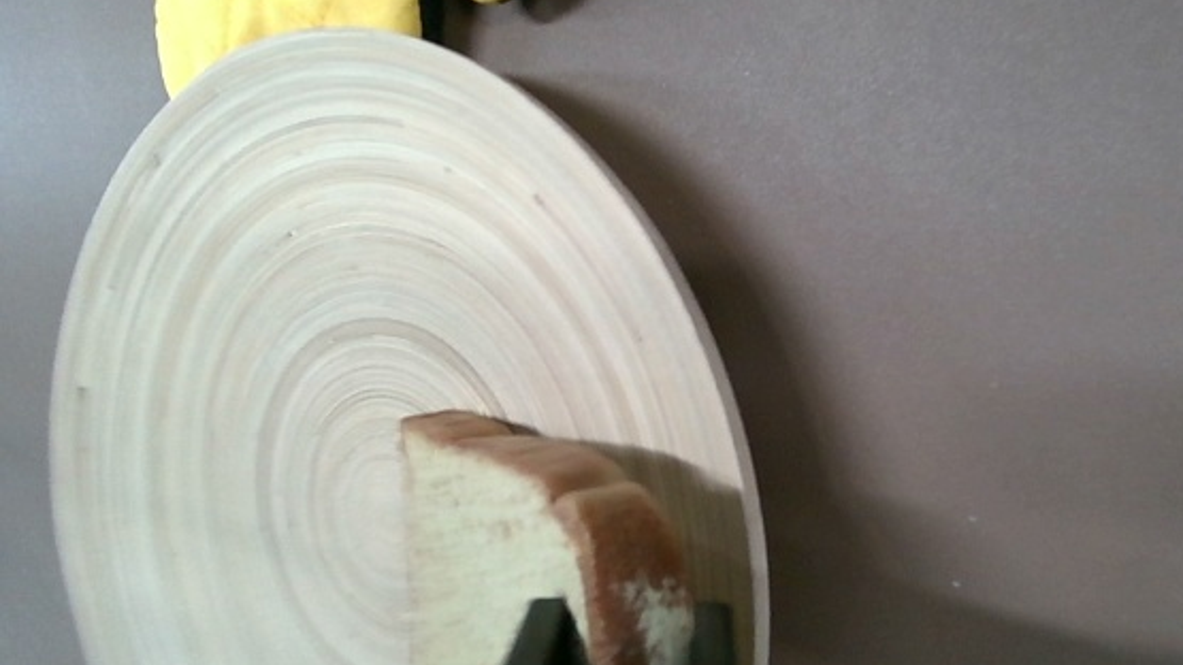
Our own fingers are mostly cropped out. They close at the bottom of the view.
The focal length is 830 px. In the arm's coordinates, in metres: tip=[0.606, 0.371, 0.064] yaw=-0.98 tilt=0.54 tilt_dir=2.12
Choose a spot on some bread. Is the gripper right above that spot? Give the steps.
Bread: pixel (533, 561)
Where the gripper would land: (768, 555)
Error right in the picture ≈ -0.018 m
Error up in the picture ≈ 0.018 m
Picture right, in the arm's axes = (cos(yaw), sin(yaw)) = (cos(-0.98), sin(-0.98)) = (0.557, -0.830)
Picture up, in the arm's axes = (-sin(yaw), cos(yaw)) = (0.830, 0.557)
Move = error right × picture right + error up × picture up = -0.018 × (0.557, -0.830) + 0.018 × (0.830, 0.557) = (0.005, 0.025) m
New position = tip + move = (0.606, 0.371) + (0.005, 0.025) = (0.611, 0.396) m
Distance to move = √(0.005² + 0.025²) = 0.025 m
Lined up (within 0.02 m)? 0.025 ≥ 0.02, so no
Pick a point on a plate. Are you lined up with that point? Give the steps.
Plate: pixel (278, 348)
Where the gripper would land: (768, 555)
Error right in the picture ≈ -0.166 m
Error up in the picture ≈ 0.052 m
Picture right, in the arm's axes = (cos(yaw), sin(yaw)) = (cos(-0.98), sin(-0.98)) = (0.557, -0.830)
Picture up, in the arm's axes = (-sin(yaw), cos(yaw)) = (0.830, 0.557)
Move = error right × picture right + error up × picture up = -0.166 × (0.557, -0.830) + 0.052 × (0.830, 0.557) = (-0.049, 0.167) m
New position = tip + move = (0.606, 0.371) + (-0.049, 0.167) = (0.557, 0.538) m
Distance to move = √((-0.049)² + 0.167²) = 0.174 m
Lined up (within 0.02 m)? 0.174 ≥ 0.02, so no
